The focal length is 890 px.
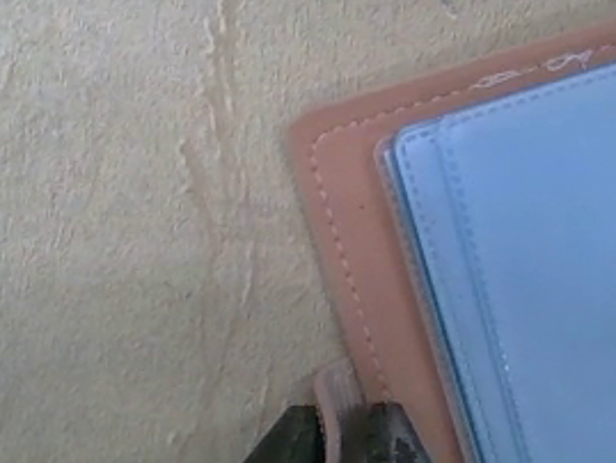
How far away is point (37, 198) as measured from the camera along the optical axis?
0.471ft

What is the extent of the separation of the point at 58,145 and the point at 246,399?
51mm

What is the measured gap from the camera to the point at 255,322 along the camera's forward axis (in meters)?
0.149

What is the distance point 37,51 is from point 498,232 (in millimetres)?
76

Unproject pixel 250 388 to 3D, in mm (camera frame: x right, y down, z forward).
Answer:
(-9, 27, 151)

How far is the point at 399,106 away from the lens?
0.142 meters

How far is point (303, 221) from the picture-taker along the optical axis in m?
0.145

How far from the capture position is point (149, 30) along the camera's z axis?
5.47 inches

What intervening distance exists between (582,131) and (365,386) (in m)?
0.055

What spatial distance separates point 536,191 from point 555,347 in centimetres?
2.6

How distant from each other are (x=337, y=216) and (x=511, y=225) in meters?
0.028

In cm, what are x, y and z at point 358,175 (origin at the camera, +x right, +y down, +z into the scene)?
(0.8, -0.9, 14.3)

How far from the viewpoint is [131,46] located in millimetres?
139

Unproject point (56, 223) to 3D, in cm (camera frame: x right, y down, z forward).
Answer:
(-3.9, -0.1, 14.5)

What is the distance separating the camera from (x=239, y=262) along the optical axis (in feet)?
0.480

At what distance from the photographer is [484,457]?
0.147m

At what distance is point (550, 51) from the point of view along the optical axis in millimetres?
140

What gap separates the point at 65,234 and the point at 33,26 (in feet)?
0.105
